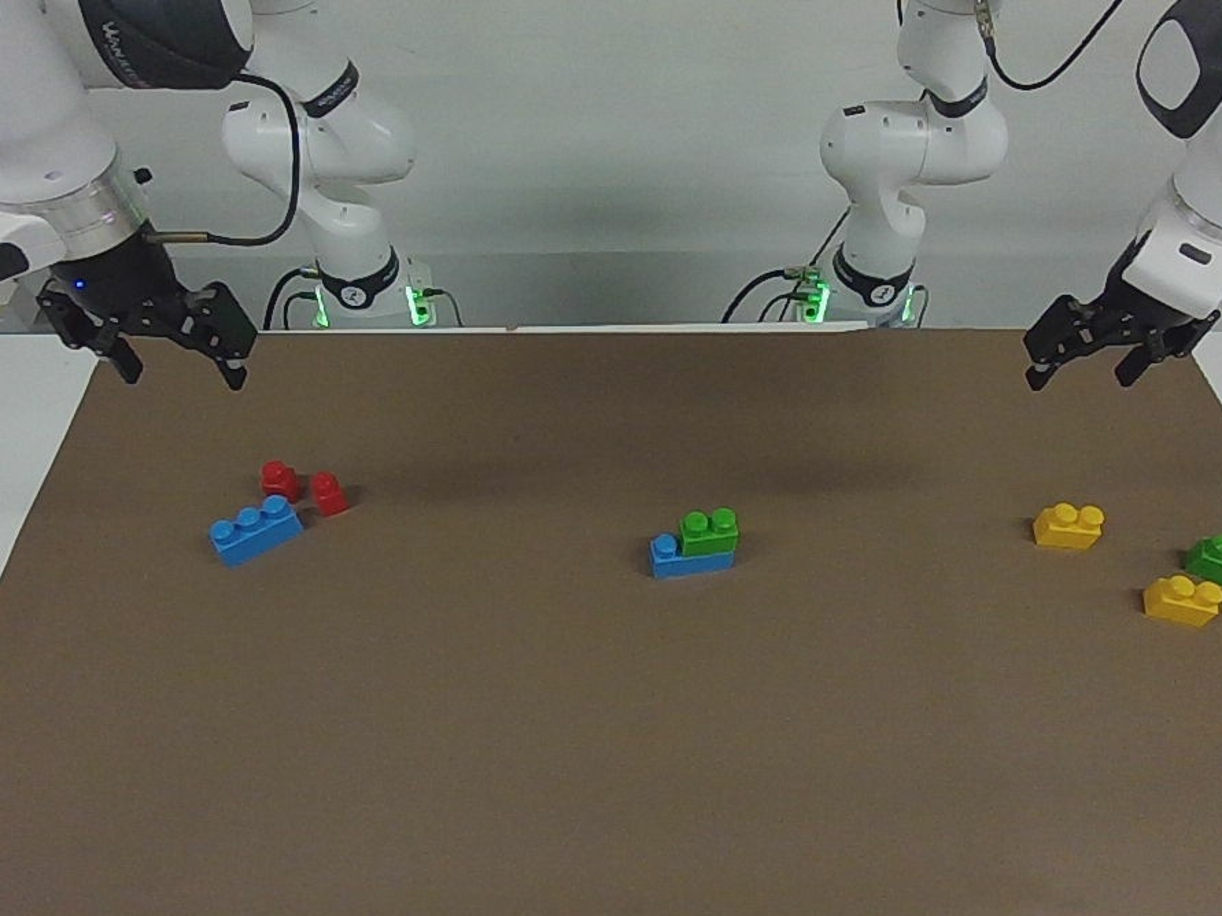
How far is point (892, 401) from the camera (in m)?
1.167
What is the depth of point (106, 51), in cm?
52.5
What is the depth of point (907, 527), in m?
1.051
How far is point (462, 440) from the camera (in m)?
1.123
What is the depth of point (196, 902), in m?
0.791
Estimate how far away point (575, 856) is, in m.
0.822
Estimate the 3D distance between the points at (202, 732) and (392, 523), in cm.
31.0
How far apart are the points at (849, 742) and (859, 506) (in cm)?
31.1
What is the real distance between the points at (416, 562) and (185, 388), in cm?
45.1
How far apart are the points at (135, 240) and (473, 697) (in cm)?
54.6
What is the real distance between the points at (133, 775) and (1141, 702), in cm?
107.2
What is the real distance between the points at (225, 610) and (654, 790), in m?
0.530
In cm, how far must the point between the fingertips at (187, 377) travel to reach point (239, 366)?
6.0
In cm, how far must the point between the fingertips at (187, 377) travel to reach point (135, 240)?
16.2
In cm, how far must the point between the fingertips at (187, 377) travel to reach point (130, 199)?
19.3
